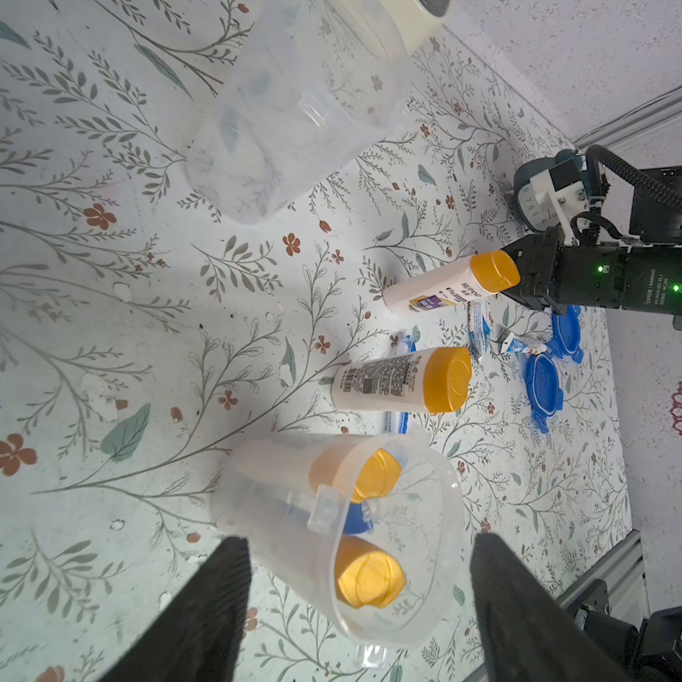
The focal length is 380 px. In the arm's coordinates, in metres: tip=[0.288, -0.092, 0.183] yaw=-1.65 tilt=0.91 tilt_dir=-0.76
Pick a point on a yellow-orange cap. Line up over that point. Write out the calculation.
Yellow-orange cap: pixel (449, 367)
Going straight down, the gripper lands at: (372, 553)
Offset right in the image: about 0.115 m
Offset up in the image: about 0.058 m
Image right, in the arm's axes = (cos(yaw), sin(yaw)) = (cos(-1.65), sin(-1.65)) = (-0.079, -0.997)
Image up, in the arm's axes = (-sin(yaw), cos(yaw)) = (0.997, -0.079)
Move = offset right * image right + offset up * image up = 0.115 * (-0.079, -0.997) + 0.058 * (0.997, -0.079) = (0.049, -0.119) m
Target = tip + move = (0.288, -0.092) + (0.049, -0.119) = (0.337, -0.211) m
Length of the move = sqrt(0.049^2 + (-0.119)^2) = 0.129 m
Lined up to begin with (within 0.02 m)? 0.129 >= 0.02, so no
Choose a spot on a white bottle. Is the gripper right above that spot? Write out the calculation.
White bottle: pixel (479, 275)
Going straight down, the gripper lands at: (372, 553)
Offset right in the image: about 0.168 m
Offset up in the image: about 0.128 m
Image right, in the arm's axes = (cos(yaw), sin(yaw)) = (cos(-1.65), sin(-1.65)) = (-0.079, -0.997)
Image up, in the arm's axes = (-sin(yaw), cos(yaw)) = (0.997, -0.079)
Move = offset right * image right + offset up * image up = 0.168 * (-0.079, -0.997) + 0.128 * (0.997, -0.079) = (0.114, -0.178) m
Target = tip + move = (0.288, -0.092) + (0.114, -0.178) = (0.402, -0.270) m
Length of the move = sqrt(0.114^2 + (-0.178)^2) = 0.211 m
Lined up (within 0.02 m)? 0.211 >= 0.02, so no
